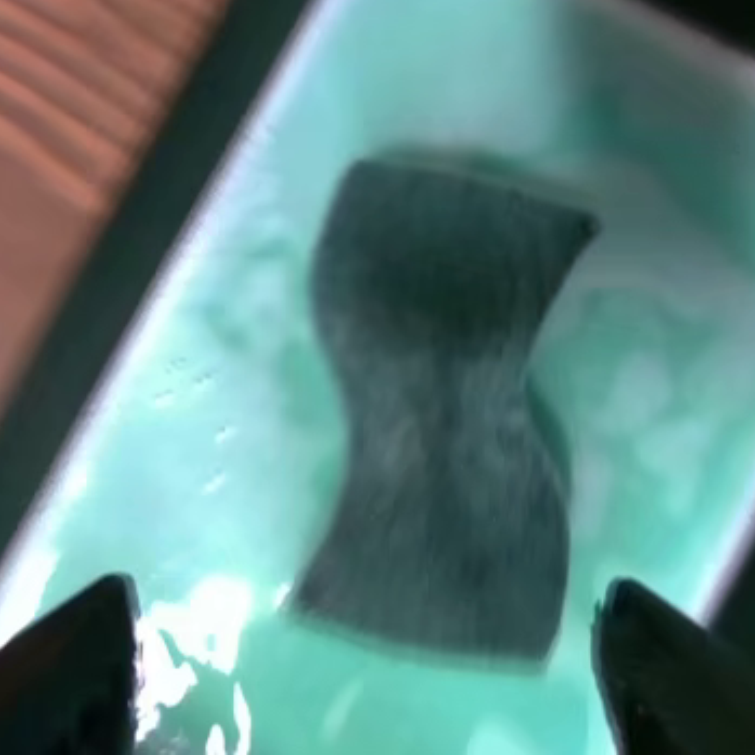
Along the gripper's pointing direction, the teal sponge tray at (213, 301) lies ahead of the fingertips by 0.110 m.
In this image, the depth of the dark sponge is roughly 0.162 m.
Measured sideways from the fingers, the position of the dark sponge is 0.020 m right.
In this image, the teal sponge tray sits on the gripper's left.
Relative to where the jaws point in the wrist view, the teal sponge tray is 0.003 m up.
